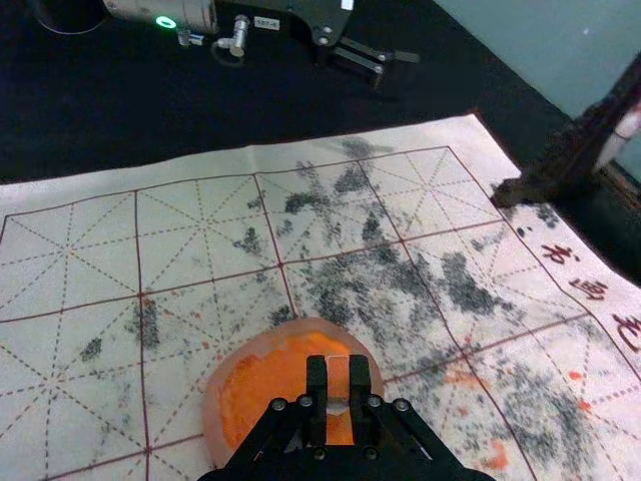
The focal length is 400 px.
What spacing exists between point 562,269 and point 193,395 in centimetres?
28.1

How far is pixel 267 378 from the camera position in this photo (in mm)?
222

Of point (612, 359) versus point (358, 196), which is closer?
point (612, 359)

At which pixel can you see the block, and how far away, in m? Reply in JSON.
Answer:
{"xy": [339, 373], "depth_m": 0.151}

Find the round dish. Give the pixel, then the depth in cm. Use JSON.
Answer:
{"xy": [212, 411], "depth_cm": 20.9}

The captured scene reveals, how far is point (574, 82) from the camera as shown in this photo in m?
0.422

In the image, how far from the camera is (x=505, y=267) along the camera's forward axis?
30.3cm

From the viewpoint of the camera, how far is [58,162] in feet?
1.124

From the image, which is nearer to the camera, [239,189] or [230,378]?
[230,378]

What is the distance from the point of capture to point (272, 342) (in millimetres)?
236

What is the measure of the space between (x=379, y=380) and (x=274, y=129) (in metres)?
0.261

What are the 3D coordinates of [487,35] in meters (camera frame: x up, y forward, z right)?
(0.277, 0.528, 0.229)

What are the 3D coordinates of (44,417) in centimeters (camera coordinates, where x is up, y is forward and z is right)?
(-9.9, 21.8, -15.2)

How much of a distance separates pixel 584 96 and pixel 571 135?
0.171m

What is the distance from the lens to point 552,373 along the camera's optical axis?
246 millimetres

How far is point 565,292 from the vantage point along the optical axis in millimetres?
291

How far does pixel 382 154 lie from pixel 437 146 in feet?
0.194

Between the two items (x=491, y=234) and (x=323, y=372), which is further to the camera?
(x=491, y=234)

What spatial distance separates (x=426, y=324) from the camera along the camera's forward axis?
26.8 centimetres

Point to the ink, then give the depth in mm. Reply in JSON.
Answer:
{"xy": [269, 387], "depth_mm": 218}
